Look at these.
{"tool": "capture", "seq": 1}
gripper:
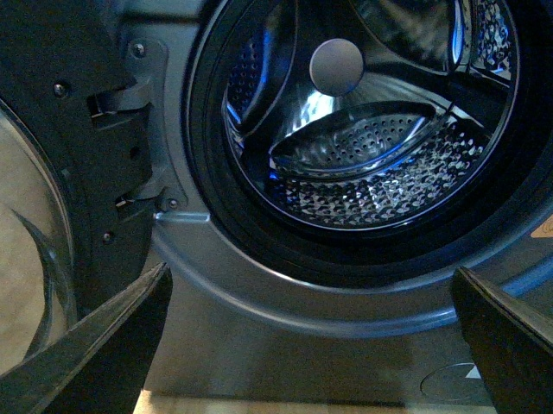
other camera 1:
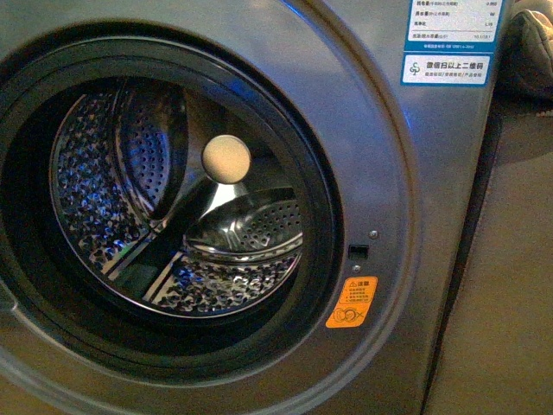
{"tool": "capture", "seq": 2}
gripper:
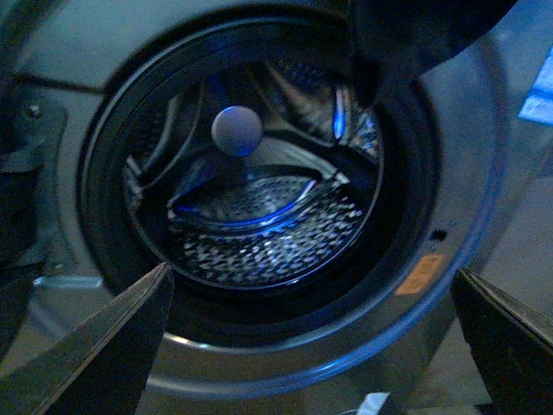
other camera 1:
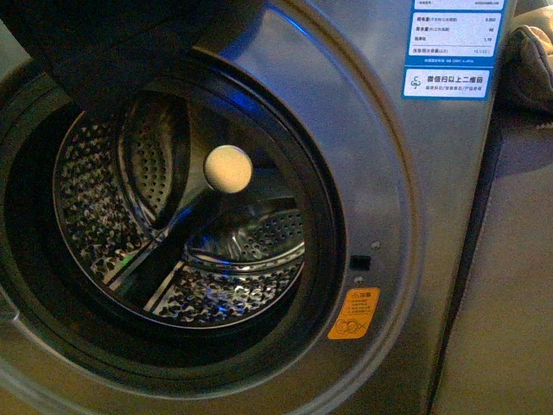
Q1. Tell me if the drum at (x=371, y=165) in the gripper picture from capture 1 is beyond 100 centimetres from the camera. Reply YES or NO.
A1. NO.

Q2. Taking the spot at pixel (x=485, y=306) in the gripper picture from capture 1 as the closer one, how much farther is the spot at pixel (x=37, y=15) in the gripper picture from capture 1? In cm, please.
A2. Close to 11.0 centimetres.

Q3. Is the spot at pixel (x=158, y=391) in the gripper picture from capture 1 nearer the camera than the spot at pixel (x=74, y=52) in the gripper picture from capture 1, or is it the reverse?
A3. The spot at pixel (x=74, y=52) in the gripper picture from capture 1 is closer to the camera.

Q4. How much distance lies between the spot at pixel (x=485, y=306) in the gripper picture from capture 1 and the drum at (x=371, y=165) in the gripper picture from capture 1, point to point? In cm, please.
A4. It comes to 73.9 centimetres.

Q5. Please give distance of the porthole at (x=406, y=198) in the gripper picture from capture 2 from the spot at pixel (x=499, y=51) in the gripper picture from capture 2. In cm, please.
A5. My estimate is 16.5 centimetres.

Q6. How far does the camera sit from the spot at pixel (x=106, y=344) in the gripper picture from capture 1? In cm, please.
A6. Maybe 6.7 centimetres.

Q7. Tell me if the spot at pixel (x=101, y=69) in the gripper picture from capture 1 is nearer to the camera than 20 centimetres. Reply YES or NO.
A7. NO.

